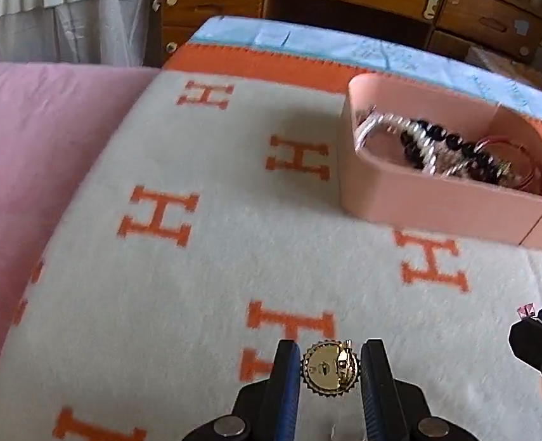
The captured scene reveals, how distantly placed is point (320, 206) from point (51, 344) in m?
0.18

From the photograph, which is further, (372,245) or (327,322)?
(372,245)

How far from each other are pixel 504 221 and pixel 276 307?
16.5 centimetres

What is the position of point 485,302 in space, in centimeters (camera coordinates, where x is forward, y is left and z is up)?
(21.1, -13.2, -4.9)

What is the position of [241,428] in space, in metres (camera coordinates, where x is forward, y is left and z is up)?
(0.071, 0.007, -0.042)

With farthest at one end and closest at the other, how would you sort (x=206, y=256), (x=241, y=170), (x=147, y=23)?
(x=147, y=23), (x=241, y=170), (x=206, y=256)

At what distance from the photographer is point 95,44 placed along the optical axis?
3.621 ft

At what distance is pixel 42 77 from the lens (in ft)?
2.00

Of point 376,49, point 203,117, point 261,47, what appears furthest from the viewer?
point 376,49

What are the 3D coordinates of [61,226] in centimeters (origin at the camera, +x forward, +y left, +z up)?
(22.8, 13.7, -0.1)

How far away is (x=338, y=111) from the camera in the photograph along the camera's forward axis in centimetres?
33.8

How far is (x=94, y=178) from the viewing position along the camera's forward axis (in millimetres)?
259

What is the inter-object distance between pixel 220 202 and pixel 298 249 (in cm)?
6.0

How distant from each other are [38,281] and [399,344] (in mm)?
209

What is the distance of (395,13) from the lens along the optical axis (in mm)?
974

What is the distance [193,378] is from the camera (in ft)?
0.57

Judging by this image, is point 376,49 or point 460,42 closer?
point 376,49

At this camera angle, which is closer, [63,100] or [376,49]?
[376,49]

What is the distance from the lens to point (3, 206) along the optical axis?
1.326 ft

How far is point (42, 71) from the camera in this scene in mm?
624

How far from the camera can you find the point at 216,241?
22.9cm

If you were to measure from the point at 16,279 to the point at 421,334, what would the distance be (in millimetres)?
379

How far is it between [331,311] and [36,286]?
0.17 metres
